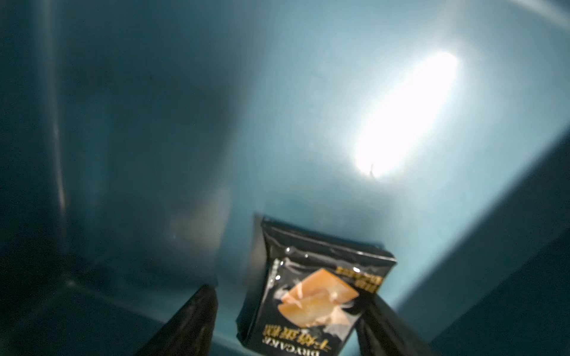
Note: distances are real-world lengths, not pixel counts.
The vector from the point at (128,256) to the point at (178,12) has a length of 10.4 cm.
Along the camera's viewing axis, the point at (134,329) is 10.6 cm out.
Of the point at (473,284) and the point at (178,12), the one nearer the lens is the point at (178,12).
The distance of the point at (189,182) from the point at (134,329) is about 8.7 cm.
The point at (128,256) is at a depth of 10.0 cm.
Looking through the camera, the point at (498,288) is about 8.3 cm away.
